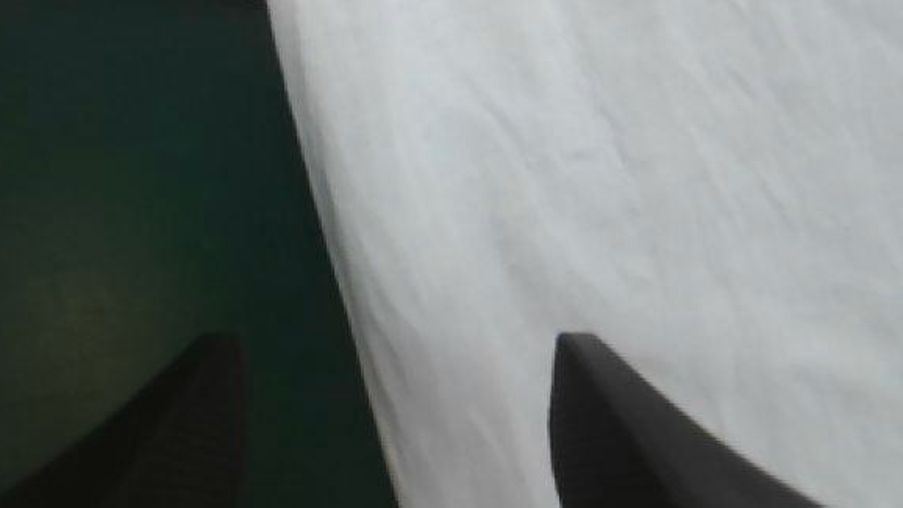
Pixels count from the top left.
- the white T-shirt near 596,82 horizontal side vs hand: right
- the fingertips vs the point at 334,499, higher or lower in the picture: higher
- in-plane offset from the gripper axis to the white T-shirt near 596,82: 4.0 centimetres right, 3.5 centimetres up
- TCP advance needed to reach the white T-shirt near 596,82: 5.6 centimetres
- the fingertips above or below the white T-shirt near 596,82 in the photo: below
